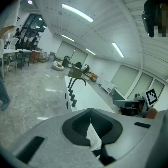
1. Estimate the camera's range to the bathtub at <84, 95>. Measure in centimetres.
148.0 centimetres.
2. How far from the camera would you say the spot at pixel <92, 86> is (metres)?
3.421 metres.
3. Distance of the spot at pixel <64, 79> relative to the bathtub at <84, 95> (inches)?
28.9 inches.
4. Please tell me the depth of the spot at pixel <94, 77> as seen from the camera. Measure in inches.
187.9 inches.
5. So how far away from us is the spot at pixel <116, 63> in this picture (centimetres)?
361.8 centimetres.
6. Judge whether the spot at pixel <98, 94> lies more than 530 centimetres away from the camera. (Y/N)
N.
